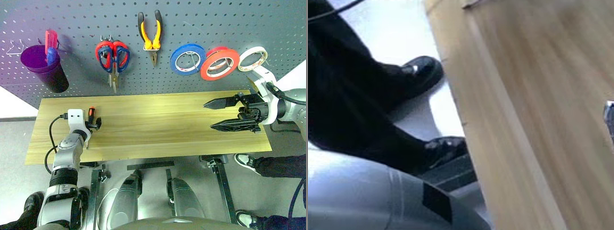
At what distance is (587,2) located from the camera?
47.3 cm

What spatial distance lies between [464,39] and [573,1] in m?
0.124

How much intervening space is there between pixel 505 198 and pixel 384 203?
0.597 feet

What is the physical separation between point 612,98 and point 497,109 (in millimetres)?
104

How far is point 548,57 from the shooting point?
453mm

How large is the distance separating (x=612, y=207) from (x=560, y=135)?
0.249 feet

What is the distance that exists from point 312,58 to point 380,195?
466mm

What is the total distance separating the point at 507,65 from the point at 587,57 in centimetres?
7.9

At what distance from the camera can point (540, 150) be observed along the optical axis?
15.74 inches

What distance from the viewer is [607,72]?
41.6cm

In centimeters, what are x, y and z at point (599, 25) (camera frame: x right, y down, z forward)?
(13.5, -8.8, 45.0)

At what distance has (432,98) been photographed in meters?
1.469

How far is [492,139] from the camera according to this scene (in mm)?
427

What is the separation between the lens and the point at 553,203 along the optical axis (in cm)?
37.0

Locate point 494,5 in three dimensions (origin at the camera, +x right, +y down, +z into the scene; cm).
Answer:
(3.8, -13.0, 53.1)

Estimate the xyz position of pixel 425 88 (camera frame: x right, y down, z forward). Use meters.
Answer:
(-0.118, -0.089, 1.487)

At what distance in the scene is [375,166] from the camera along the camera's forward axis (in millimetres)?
542

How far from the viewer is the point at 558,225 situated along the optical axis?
1.172 feet
